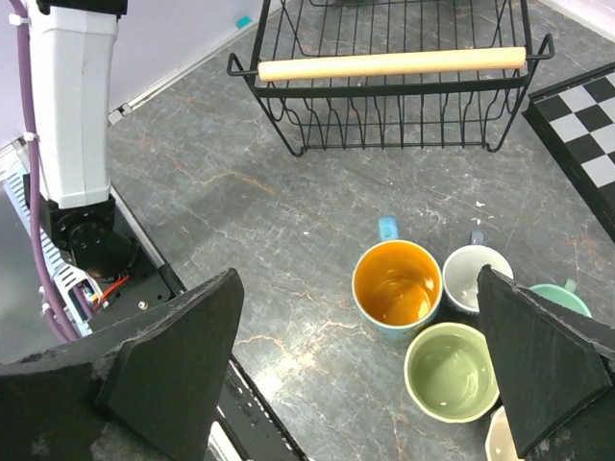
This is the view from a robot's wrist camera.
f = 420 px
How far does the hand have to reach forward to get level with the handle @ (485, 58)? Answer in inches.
10.9 inches.
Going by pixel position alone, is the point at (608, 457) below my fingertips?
Yes.
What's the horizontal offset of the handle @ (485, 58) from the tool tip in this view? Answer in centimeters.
Right: 11.2 centimeters.
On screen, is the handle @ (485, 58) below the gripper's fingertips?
No.
